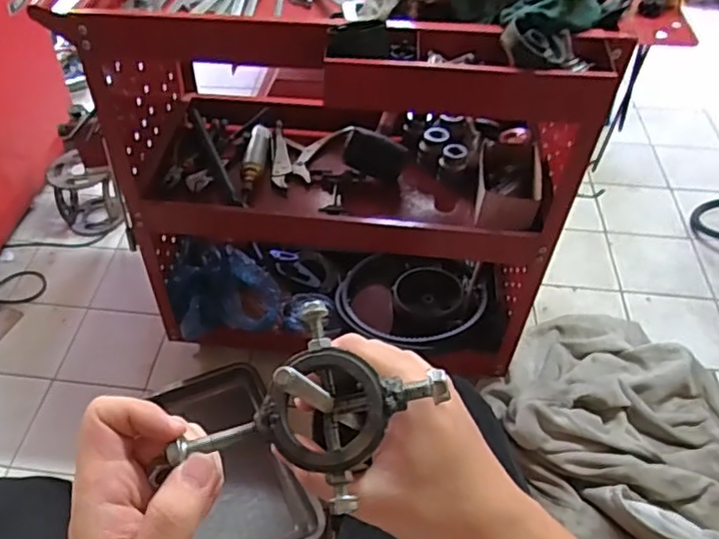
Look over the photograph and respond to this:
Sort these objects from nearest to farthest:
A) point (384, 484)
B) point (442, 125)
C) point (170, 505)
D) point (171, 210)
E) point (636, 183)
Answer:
1. point (170, 505)
2. point (384, 484)
3. point (171, 210)
4. point (442, 125)
5. point (636, 183)

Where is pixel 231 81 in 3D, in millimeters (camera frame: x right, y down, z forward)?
(-384, -549, 1793)

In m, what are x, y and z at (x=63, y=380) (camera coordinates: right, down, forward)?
(-0.602, 0.225, 1.143)

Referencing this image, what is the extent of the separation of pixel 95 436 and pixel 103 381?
101.0 cm

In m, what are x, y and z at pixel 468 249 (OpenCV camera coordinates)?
(0.173, -0.028, 1.015)

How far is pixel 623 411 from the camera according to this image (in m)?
1.071

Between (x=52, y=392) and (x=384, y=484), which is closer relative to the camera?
(x=384, y=484)

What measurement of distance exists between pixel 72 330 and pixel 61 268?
191 mm

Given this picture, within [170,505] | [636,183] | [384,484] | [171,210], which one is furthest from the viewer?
[636,183]

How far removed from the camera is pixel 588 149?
2.575ft

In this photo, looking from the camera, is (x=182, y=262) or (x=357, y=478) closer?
(x=357, y=478)

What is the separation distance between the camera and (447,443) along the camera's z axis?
0.272 m

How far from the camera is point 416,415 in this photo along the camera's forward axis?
27.1 centimetres

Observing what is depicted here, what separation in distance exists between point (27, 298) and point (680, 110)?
1.825 meters

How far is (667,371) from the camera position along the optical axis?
114.2 cm

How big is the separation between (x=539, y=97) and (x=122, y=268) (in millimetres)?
941

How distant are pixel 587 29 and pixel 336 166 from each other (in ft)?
1.596

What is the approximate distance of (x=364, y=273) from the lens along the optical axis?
119.7 cm

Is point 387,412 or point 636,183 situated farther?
point 636,183

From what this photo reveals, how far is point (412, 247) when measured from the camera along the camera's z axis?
108.3 centimetres

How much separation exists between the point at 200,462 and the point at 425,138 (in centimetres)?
89.7

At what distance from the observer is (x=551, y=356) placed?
3.970ft

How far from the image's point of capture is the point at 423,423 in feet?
0.885
